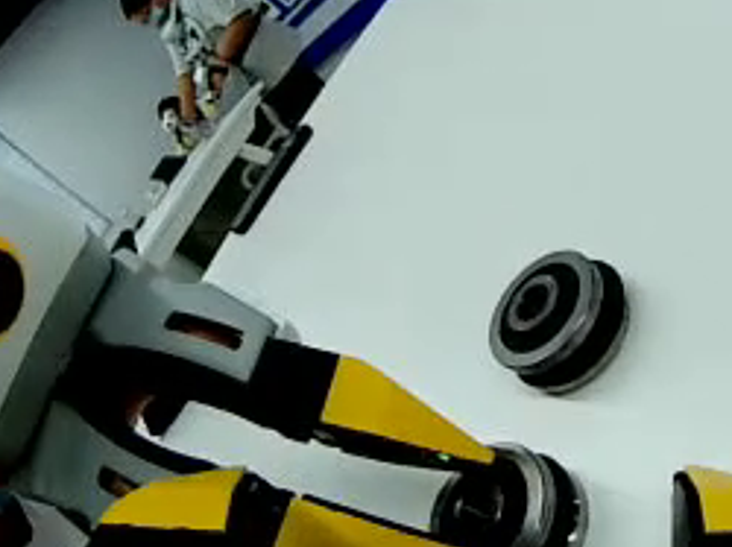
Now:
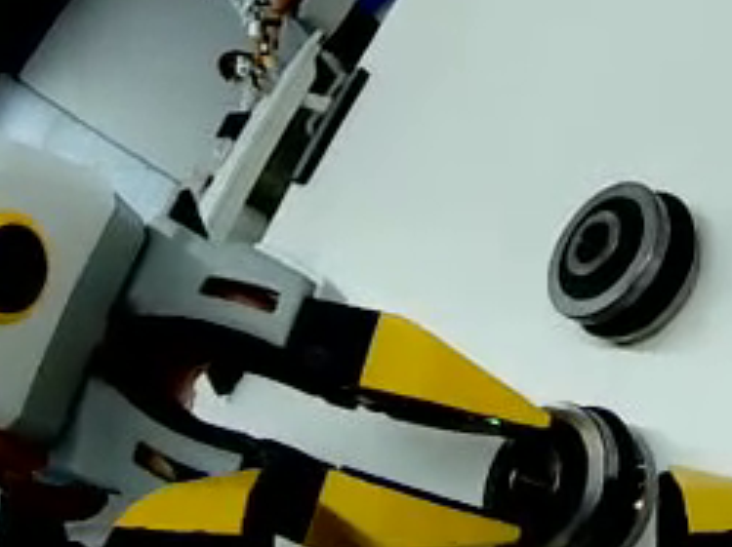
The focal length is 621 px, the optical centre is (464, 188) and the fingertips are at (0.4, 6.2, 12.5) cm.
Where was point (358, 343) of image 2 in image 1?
[320, 381]
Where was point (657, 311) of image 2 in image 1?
[588, 365]
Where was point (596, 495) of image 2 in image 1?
[534, 525]
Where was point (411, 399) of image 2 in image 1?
[367, 434]
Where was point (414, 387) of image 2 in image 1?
[370, 423]
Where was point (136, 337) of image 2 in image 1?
[98, 366]
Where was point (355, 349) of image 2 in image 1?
[317, 387]
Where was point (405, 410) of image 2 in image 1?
[359, 445]
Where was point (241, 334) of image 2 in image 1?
[205, 369]
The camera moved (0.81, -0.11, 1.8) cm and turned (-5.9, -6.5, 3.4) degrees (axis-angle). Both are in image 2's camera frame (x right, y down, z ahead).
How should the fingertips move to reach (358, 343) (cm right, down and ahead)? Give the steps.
Match in image 1: (320, 381)
Lens distortion: too large to triangulate
Estimated depth ≈ 14.6 cm
Right of the camera ≈ -2.6 cm
Down from the camera ≈ 3.8 cm
From the fingertips = (right, down, depth) - fingertips = (-2.6, 3.8, 14.6) - (0.4, 6.2, 12.5) = (-3.0, -2.4, 2.1) cm
Would closing now pinch that exact spot? no
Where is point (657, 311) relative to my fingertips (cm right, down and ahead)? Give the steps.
Match in image 1: (588, 365)
Lens distortion: too large to triangulate
Estimated depth ≈ 15.1 cm
Right of the camera ≈ 4.9 cm
Down from the camera ≈ 3.1 cm
From the fingertips = (right, down, depth) - fingertips = (4.9, 3.1, 15.1) - (0.4, 6.2, 12.5) = (4.5, -3.1, 2.6) cm
Would closing now pinch that exact spot? no
